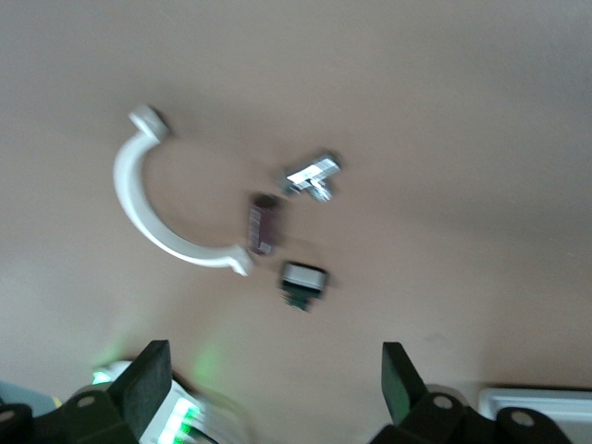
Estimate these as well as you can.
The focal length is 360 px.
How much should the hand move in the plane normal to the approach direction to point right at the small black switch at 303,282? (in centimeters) The gripper should go 1.5 centimeters to the right and 2.0 centimeters down.
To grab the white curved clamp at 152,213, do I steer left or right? The answer is left.
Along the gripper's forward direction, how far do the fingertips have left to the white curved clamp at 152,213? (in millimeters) 256 millimeters along the approach axis.
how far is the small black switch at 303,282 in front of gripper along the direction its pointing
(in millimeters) The small black switch at 303,282: 230 millimeters.
